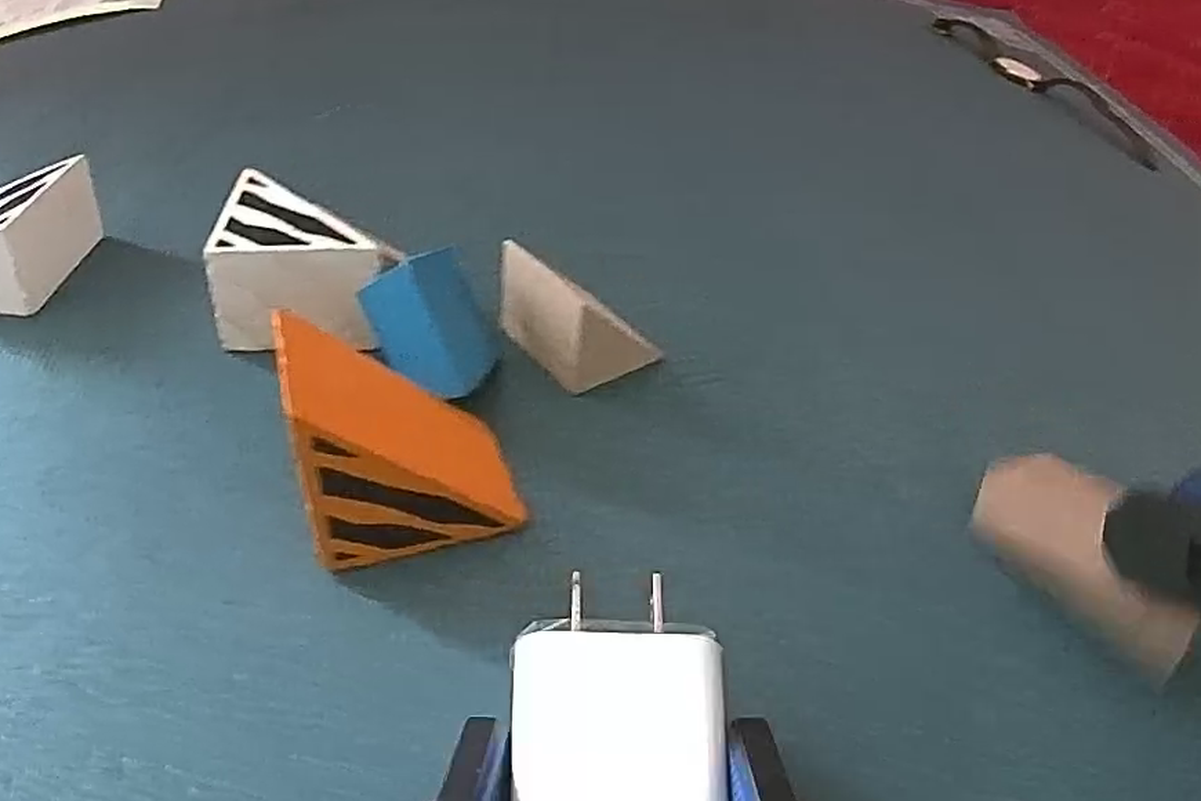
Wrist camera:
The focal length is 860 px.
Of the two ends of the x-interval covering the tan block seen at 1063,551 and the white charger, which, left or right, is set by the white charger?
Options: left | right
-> left
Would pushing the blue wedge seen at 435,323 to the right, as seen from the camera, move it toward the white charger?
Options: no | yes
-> yes
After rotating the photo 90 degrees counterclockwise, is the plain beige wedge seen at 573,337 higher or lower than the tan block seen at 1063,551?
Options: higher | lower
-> lower
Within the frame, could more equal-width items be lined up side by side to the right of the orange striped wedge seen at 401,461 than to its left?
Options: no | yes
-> yes
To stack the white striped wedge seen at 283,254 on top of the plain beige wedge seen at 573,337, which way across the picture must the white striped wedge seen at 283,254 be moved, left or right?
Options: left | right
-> right
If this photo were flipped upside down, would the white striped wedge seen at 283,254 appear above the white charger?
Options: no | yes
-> no
